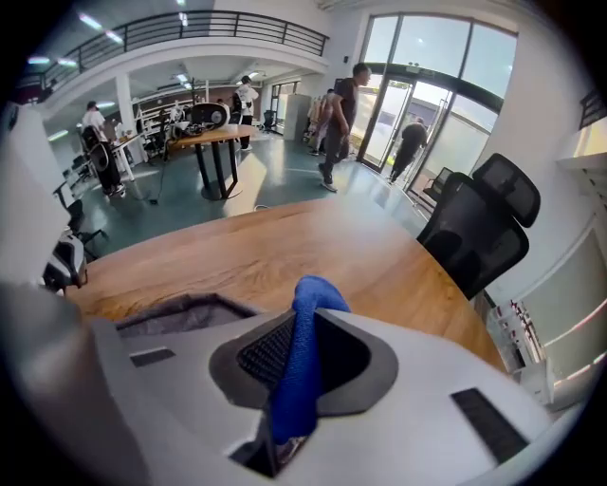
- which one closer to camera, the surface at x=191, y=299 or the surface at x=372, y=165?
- The surface at x=191, y=299 is in front.
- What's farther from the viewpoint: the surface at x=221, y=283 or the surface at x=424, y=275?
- the surface at x=424, y=275
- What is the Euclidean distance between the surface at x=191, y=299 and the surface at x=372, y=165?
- Close to 4431 millimeters.
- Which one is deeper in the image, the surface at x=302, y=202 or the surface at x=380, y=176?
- The surface at x=380, y=176.
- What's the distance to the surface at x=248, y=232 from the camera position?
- I'd estimate 298 millimeters.
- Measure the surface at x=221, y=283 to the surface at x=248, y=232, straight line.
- It comes to 124 millimeters.
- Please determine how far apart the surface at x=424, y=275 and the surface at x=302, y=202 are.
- That's roughly 388 millimeters.
